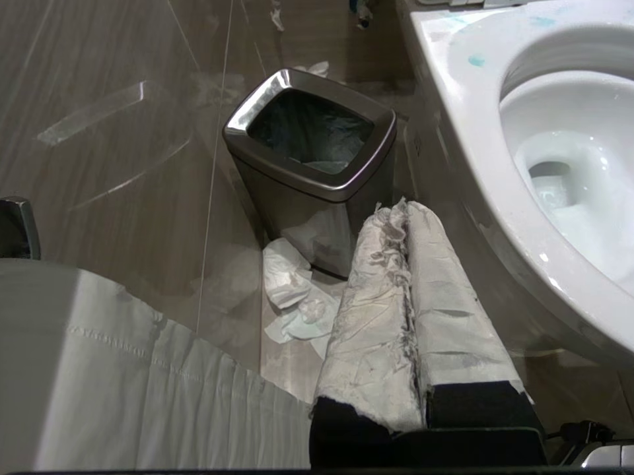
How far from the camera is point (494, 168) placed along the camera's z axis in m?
0.41

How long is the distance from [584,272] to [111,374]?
0.35 metres

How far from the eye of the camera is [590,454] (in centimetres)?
41.6

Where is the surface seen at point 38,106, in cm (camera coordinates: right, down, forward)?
(-17.4, -8.3, 29.1)

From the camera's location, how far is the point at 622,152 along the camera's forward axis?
1.806ft

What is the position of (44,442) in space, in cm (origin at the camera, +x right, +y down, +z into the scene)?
(-8.7, 6.6, 14.7)

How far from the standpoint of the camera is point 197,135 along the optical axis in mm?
588

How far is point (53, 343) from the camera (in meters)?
0.16

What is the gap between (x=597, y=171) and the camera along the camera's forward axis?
57.5 centimetres

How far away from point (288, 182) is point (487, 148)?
277mm

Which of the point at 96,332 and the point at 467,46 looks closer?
the point at 96,332

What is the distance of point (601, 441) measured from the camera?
454mm

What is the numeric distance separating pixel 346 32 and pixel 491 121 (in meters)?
0.64

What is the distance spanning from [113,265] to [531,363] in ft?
2.04

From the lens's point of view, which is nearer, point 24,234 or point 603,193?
point 24,234

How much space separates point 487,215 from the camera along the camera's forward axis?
40.0 centimetres

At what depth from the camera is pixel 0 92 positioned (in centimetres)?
26.2

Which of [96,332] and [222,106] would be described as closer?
[96,332]

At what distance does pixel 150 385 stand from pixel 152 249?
0.23m

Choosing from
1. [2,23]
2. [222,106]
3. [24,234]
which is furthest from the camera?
[222,106]

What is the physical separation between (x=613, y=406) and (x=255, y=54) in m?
0.99

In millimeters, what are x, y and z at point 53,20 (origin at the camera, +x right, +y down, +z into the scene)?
(-180, -150, 317)

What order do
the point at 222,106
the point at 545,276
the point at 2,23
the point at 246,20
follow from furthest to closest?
the point at 246,20, the point at 222,106, the point at 545,276, the point at 2,23
